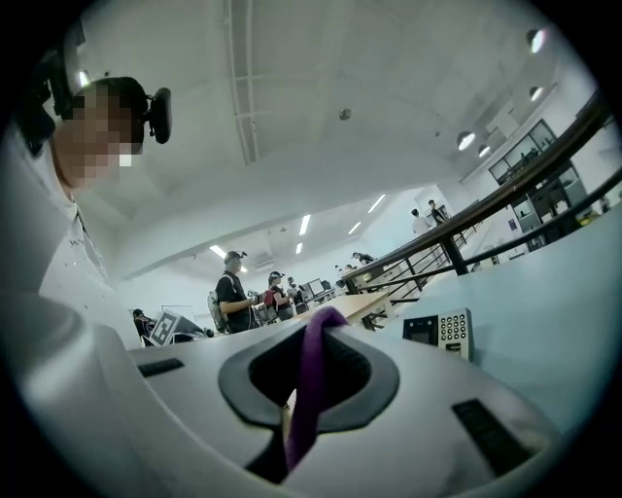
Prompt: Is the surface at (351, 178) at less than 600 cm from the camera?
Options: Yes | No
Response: Yes

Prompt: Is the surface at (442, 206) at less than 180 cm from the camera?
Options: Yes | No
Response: No

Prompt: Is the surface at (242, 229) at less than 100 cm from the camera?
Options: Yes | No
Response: No

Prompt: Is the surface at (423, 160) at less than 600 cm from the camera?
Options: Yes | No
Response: Yes

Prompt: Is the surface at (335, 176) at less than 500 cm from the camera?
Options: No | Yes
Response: Yes

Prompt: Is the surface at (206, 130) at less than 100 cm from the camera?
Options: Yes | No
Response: No

